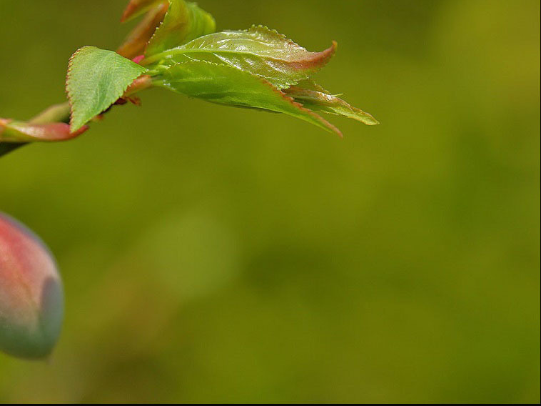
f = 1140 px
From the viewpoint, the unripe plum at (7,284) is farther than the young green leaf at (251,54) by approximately 2.0 cm.
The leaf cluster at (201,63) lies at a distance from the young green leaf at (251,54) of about 0.7 cm.
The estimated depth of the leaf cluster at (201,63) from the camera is 12.1 cm.
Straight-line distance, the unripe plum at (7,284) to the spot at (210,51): 4.2 cm.
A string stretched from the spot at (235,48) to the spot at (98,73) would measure 1.8 cm.
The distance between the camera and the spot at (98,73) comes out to 11.6 cm.
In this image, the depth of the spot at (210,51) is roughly 12.6 cm.
